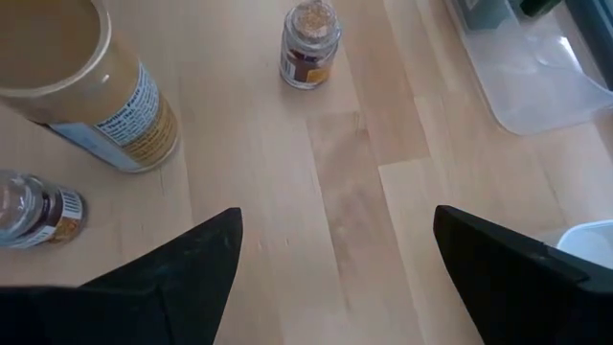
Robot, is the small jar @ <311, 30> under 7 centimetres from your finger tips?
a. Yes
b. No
b. No
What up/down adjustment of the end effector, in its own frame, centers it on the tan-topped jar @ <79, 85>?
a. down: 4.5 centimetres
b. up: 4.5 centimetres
b. up: 4.5 centimetres
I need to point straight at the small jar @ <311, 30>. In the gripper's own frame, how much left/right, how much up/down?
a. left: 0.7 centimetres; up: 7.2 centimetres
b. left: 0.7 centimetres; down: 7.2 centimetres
a. left: 0.7 centimetres; up: 7.2 centimetres
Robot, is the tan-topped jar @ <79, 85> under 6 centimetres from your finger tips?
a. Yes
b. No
b. No
